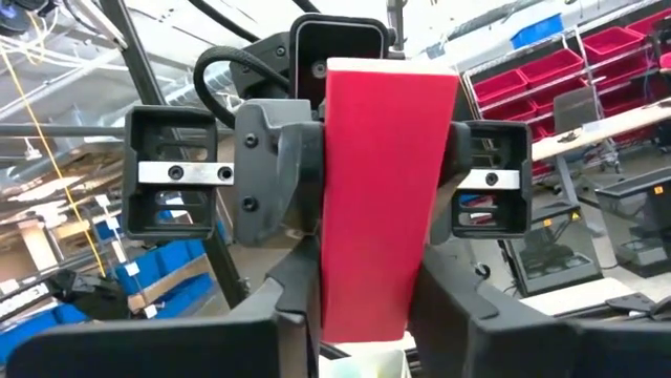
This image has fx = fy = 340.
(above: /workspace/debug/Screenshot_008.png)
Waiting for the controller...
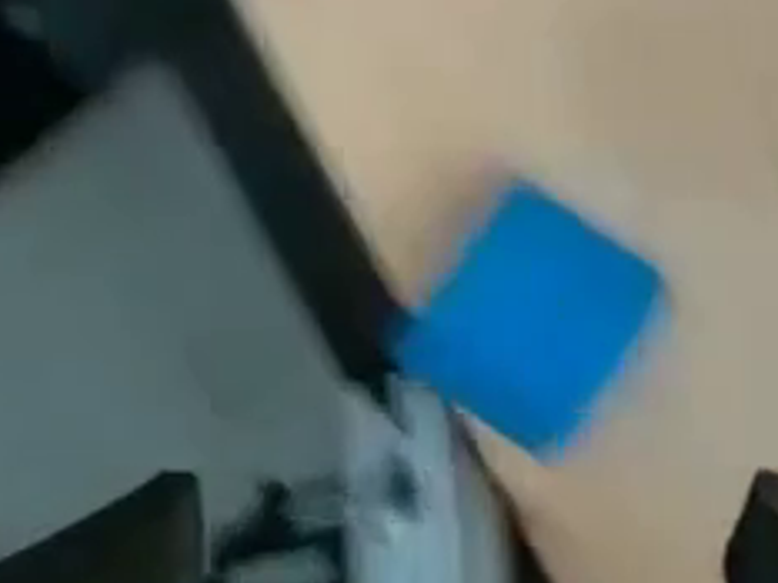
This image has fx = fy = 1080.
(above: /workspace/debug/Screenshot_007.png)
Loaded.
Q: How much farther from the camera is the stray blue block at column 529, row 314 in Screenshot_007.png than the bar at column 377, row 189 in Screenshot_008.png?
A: 8.5 cm.
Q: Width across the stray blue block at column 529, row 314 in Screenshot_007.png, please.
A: 3.2 cm.
